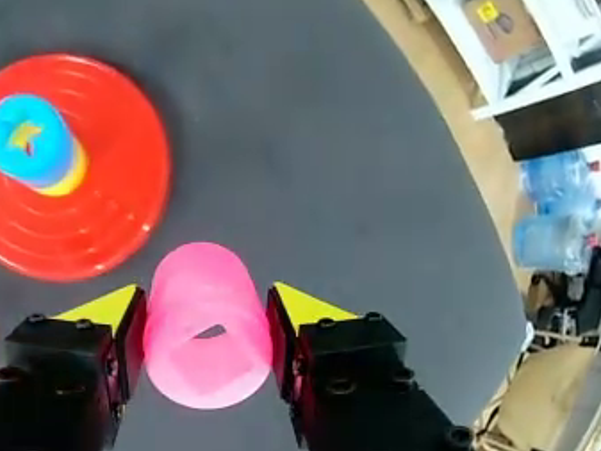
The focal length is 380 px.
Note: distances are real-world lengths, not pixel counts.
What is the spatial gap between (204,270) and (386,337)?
59 millimetres

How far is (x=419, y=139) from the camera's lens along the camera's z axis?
394 mm

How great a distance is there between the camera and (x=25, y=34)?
8.43 inches

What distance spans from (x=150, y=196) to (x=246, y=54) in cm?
15.3

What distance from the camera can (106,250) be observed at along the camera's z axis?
0.775 feet

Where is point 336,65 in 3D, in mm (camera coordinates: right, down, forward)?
(39, -154, 345)

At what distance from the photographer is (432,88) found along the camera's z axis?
140.1cm

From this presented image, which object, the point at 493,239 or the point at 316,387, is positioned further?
the point at 493,239

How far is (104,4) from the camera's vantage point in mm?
243

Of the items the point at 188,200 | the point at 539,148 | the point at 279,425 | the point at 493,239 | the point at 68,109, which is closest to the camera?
the point at 68,109

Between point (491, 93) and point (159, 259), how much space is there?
1.491 meters

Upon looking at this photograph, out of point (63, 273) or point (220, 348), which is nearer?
point (220, 348)

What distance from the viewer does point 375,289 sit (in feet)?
1.200

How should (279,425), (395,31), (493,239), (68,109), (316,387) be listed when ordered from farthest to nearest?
(395,31) → (493,239) → (279,425) → (68,109) → (316,387)

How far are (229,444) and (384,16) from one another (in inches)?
58.09

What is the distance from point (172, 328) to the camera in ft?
0.280

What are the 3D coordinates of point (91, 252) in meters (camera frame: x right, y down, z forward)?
(-0.140, 0.023, 0.231)

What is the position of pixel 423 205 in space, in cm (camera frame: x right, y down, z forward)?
(13.4, -1.7, 39.5)

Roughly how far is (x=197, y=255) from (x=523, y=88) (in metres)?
1.777

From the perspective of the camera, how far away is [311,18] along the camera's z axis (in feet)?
1.093

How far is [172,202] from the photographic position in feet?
0.910

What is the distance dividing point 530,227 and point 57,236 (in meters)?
1.865

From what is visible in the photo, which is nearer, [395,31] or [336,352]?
[336,352]
